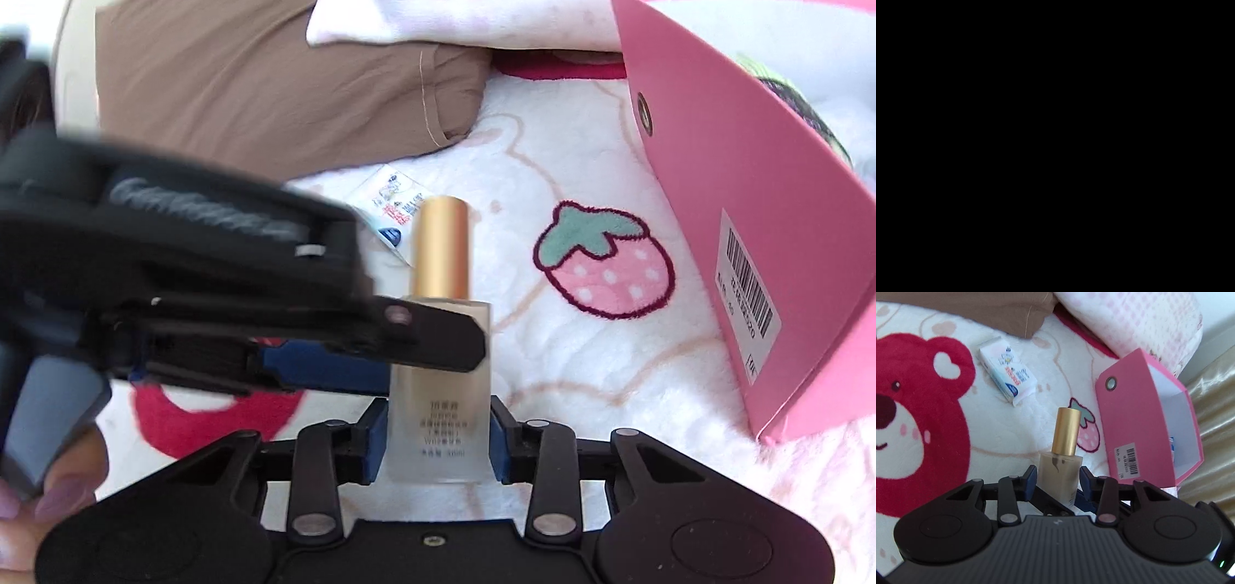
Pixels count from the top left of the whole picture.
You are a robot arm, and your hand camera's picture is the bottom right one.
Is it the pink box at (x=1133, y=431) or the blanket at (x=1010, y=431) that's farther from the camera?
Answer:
The pink box.
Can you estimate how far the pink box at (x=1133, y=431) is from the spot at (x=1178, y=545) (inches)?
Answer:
8 in.
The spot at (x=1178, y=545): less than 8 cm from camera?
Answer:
Yes.
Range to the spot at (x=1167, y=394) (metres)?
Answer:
0.38 m.
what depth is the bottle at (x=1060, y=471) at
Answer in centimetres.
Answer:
14 cm.
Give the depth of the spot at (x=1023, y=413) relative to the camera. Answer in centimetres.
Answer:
20 cm.
